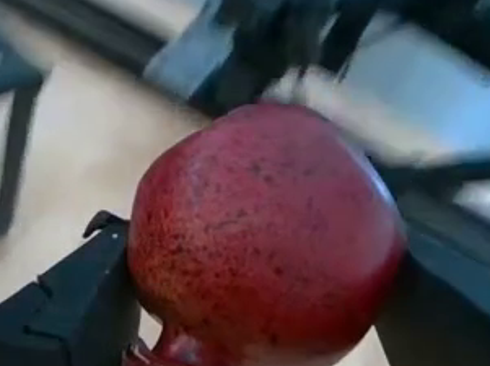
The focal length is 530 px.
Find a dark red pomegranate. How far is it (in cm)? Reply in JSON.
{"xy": [262, 244], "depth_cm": 7.8}
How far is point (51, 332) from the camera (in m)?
0.062
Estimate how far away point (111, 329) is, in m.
0.079
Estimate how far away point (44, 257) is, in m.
0.331
